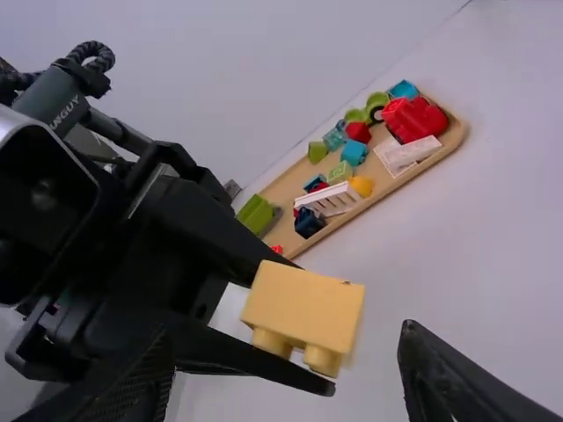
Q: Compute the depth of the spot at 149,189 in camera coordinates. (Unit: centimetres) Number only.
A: 13.5
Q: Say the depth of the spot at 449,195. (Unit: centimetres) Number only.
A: 35.4
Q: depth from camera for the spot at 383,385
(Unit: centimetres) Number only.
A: 26.7
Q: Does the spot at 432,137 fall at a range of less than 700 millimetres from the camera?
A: Yes.
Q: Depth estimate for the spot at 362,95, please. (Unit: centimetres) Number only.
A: 71.3
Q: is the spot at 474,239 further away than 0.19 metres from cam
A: Yes.
